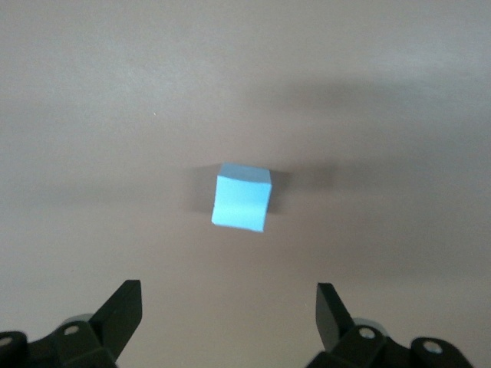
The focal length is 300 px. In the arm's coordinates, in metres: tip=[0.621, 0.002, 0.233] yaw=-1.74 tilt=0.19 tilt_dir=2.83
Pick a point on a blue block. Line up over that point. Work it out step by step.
Blue block: pixel (242, 193)
Going straight down, the gripper lands at: (242, 199)
Gap right in the image ~ 0.000 m
Gap up in the image ~ 0.007 m
Image right, in the arm's axes = (cos(yaw), sin(yaw)) = (cos(-1.74), sin(-1.74)) = (-0.168, -0.986)
Image up, in the arm's axes = (-sin(yaw), cos(yaw)) = (0.986, -0.168)
Move = gap right * image right + gap up * image up = 0.000 * (-0.168, -0.986) + 0.007 * (0.986, -0.168) = (0.007, -0.001) m
Goal = tip + move = (0.621, 0.002) + (0.007, -0.001) = (0.628, 0.001) m
Length of the move = sqrt(0.007**2 + (-0.001)**2) = 0.007 m
Lined up already (within 0.02 m)? 0.007 < 0.02, so yes
